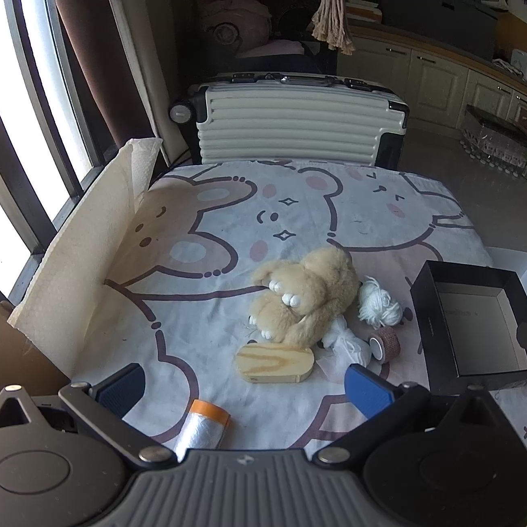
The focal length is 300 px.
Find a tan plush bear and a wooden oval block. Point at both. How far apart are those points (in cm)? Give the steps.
Tan plush bear: at (304, 298), depth ≈ 34.8 cm
Wooden oval block: at (276, 363), depth ≈ 35.0 cm
Offset across the image ≈ 8.3 cm
Depth offset = 35.0 - 34.8 = 0.2 cm
Straight-line distance = sqrt(offset across the image^2 + depth offset^2) = sqrt(8.3^2 + 0.2^2) = 8.3 cm
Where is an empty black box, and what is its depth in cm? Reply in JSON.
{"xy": [444, 357], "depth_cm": 30.4}
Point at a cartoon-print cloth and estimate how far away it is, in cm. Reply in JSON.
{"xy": [205, 227], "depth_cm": 53.5}
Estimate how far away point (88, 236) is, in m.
0.40
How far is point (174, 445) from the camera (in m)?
0.31
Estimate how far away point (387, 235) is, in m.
0.50
